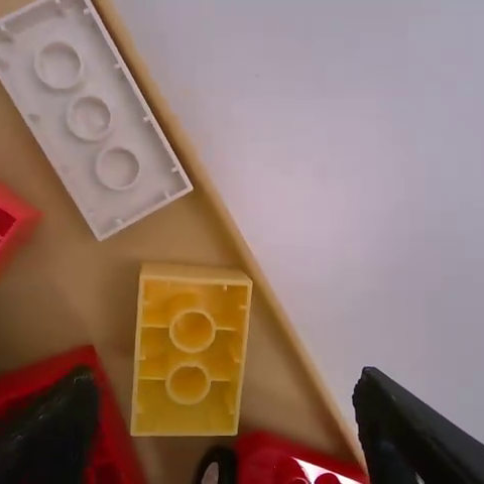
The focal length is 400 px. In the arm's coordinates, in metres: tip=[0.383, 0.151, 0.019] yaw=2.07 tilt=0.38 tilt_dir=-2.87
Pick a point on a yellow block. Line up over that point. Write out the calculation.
Yellow block: pixel (190, 349)
Going straight down, the gripper lands at: (219, 358)
Gap right in the picture ≈ -0.009 m
Gap up in the picture ≈ 0.004 m
Picture right, in the arm's axes = (cos(yaw), sin(yaw)) = (cos(2.07), sin(2.07)) = (-0.479, 0.878)
Picture up, in the arm's axes = (-sin(yaw), cos(yaw)) = (-0.878, -0.479)
Move = gap right × picture right + gap up × picture up = -0.009 × (-0.479, 0.878) + 0.004 × (-0.878, -0.479) = (0.001, -0.010) m
Goal = tip + move = (0.383, 0.151) + (0.001, -0.010) = (0.384, 0.141) m
Length of the move = √(0.001² + (-0.010)²) = 0.010 m
Lined up to begin with (within 0.02 m)? 0.010 < 0.02, so yes
